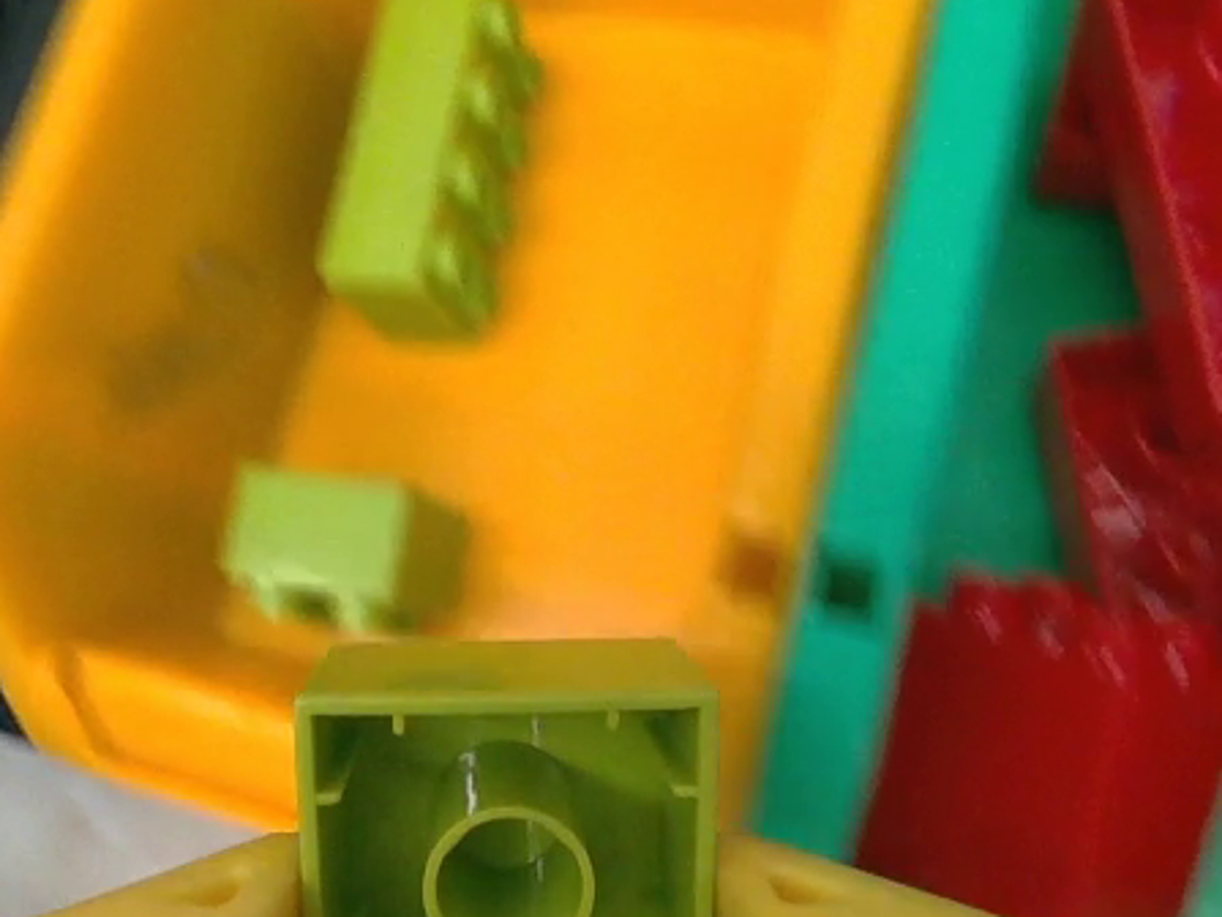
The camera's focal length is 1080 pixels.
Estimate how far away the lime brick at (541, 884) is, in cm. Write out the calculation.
Physical size ≈ 3.0 cm
Edges: (304, 884), (710, 884)
Apparent size = 710 − 304 = 406 px
Depth = focal length × physical size / apparent size = 1080 × 3.0 / 406 = 8.0 cm
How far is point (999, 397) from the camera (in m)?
0.180
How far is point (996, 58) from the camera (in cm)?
11.6
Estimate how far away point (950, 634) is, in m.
0.134
